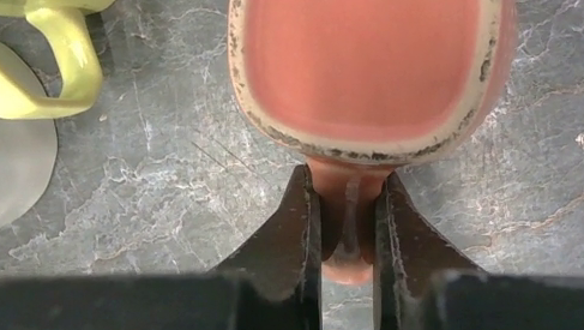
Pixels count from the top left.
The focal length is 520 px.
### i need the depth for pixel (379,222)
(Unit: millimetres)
around 100mm

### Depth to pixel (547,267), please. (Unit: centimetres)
around 19.6cm

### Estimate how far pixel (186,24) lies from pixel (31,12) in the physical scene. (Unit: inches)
around 2.0in

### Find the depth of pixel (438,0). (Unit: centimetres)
around 8.5cm

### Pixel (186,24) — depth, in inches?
around 8.0in

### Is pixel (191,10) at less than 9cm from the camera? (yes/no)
no

